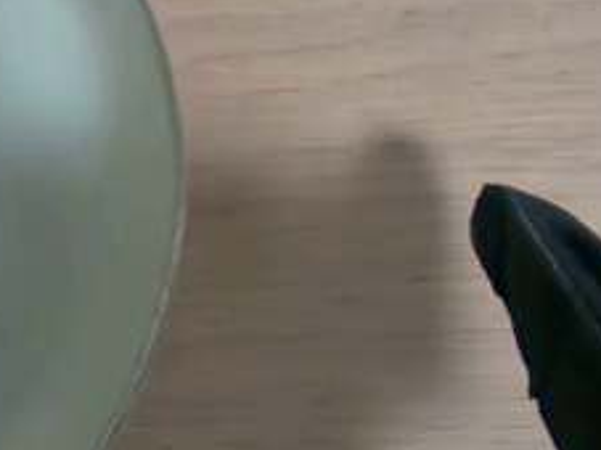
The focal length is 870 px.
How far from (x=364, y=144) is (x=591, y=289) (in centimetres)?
5.8

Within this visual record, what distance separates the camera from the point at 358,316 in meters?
0.15

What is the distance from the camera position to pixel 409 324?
5.80 inches

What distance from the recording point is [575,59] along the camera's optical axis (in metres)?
0.17

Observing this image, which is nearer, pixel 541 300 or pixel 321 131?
pixel 541 300

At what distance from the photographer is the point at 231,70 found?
0.16 metres

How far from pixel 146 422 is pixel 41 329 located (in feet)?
0.08

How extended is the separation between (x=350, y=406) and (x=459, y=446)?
0.68 inches

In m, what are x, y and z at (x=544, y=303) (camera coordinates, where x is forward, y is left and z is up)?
(0.112, -0.028, -0.009)

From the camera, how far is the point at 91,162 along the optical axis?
14.6 cm

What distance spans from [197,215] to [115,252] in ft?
0.05

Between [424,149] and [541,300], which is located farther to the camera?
[424,149]

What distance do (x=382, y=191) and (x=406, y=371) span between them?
0.099 feet

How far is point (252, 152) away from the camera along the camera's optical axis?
0.498 feet

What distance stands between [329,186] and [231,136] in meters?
0.02

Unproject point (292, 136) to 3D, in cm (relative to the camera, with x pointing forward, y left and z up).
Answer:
(15.4, 0.2, 1.5)

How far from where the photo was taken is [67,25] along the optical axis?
0.485 feet

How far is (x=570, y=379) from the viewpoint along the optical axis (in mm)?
106

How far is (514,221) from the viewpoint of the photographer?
11.9 centimetres

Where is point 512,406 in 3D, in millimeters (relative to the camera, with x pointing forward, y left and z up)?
(146, -32, -28)
